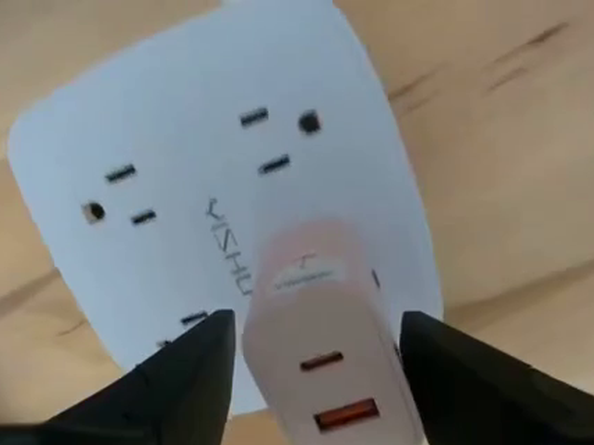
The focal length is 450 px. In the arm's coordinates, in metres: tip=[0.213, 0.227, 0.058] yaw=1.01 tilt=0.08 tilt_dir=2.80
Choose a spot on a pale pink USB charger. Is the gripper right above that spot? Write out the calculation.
Pale pink USB charger: at (317, 346)
Where the gripper would land: (322, 333)
Offset right in the picture ≈ -0.002 m
Offset up in the picture ≈ 0.008 m, after correcting for the viewing angle (in raw pixels, the point is below the landing spot)
Picture right, in the arm's axes = (cos(yaw), sin(yaw)) = (cos(1.01), sin(1.01)) = (0.532, 0.847)
Picture up, in the arm's axes = (-sin(yaw), cos(yaw)) = (-0.847, 0.532)
Move = offset right * picture right + offset up * picture up = -0.002 * (0.532, 0.847) + 0.008 * (-0.847, 0.532) = (-0.008, 0.003) m
Goal = tip + move = (0.213, 0.227) + (-0.008, 0.003) = (0.205, 0.230) m
Length of the move = sqrt((-0.008)^2 + 0.003^2) = 0.009 m
Lined up (within 0.02 m)? 0.009 < 0.02, so yes
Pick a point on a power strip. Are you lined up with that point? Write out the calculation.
Power strip: at (180, 181)
Where the gripper would land: (322, 333)
Offset right in the picture ≈ -0.036 m
Offset up in the picture ≈ 0.035 m
Picture right, in the arm's axes = (cos(yaw), sin(yaw)) = (cos(1.01), sin(1.01)) = (0.532, 0.847)
Picture up, in the arm's axes = (-sin(yaw), cos(yaw)) = (-0.847, 0.532)
Move = offset right * picture right + offset up * picture up = -0.036 * (0.532, 0.847) + 0.035 * (-0.847, 0.532) = (-0.049, -0.012) m
Goal = tip + move = (0.213, 0.227) + (-0.049, -0.012) = (0.164, 0.215) m
Length of the move = sqrt((-0.049)^2 + (-0.012)^2) = 0.050 m
Lined up (within 0.02 m)? 0.050 >= 0.02, so no
